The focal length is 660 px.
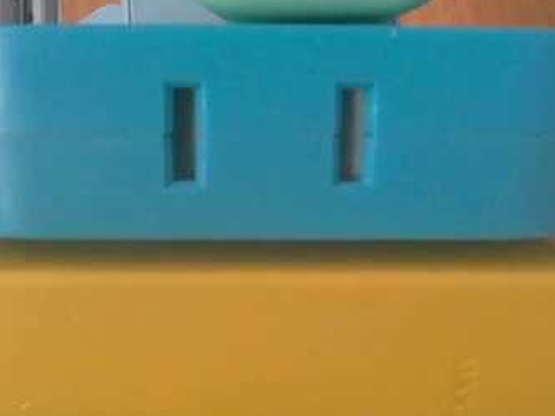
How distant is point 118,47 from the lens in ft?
0.158

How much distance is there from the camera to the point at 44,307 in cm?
5.3

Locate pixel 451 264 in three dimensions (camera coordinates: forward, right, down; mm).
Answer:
(54, 14, 5)

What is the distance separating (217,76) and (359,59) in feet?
0.035

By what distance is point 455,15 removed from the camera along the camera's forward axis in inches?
10.37

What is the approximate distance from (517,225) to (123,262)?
0.032m

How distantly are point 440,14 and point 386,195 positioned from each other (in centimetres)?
23.3

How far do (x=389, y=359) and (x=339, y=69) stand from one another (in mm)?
24

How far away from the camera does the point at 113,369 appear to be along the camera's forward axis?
5.4 centimetres

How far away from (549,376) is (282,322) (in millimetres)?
23

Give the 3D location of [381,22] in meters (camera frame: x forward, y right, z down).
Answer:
(0.064, 0.010, -0.018)

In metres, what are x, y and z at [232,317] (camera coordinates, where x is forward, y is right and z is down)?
(0.053, -0.004, 0.009)

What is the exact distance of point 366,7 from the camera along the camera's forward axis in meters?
0.061

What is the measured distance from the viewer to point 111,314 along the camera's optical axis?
0.053m

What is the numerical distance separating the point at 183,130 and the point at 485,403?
0.111 feet

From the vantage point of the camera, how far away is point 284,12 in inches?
2.43

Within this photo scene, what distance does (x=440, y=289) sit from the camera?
5.3cm

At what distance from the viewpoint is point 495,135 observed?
2.01 inches
